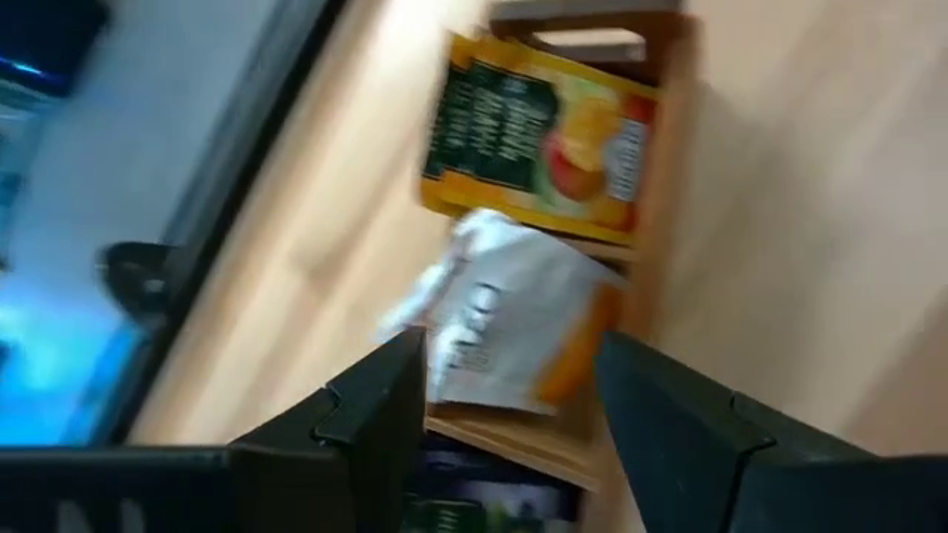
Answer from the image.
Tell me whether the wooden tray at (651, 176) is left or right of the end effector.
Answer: right
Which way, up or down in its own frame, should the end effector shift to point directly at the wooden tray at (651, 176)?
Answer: up
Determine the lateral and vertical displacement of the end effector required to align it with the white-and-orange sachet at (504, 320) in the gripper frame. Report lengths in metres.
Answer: 0.001 to the left and 0.021 down
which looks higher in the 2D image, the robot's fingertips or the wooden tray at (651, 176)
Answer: The wooden tray at (651, 176)
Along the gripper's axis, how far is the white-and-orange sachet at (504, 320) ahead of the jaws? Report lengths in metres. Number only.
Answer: 0.061
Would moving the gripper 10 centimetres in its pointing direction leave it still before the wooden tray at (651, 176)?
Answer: No
